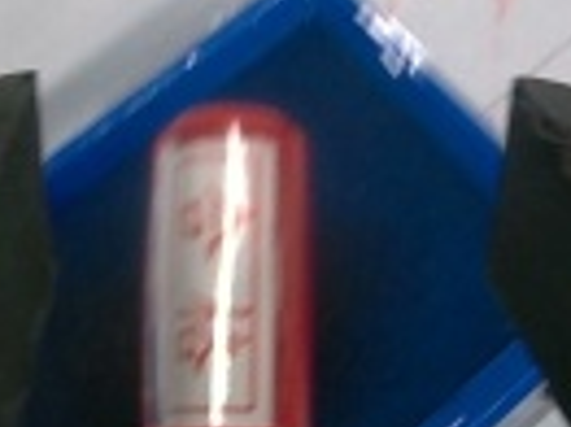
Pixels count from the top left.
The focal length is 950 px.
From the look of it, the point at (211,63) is 168 millimeters from the camera.
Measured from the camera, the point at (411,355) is 157 millimeters away.
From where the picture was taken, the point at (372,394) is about 154 millimeters away.
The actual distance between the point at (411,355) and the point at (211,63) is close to 61 millimeters.
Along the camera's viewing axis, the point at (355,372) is 155 millimeters out.
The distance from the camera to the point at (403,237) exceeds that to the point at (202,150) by 22 millimeters.
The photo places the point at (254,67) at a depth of 172 millimeters.
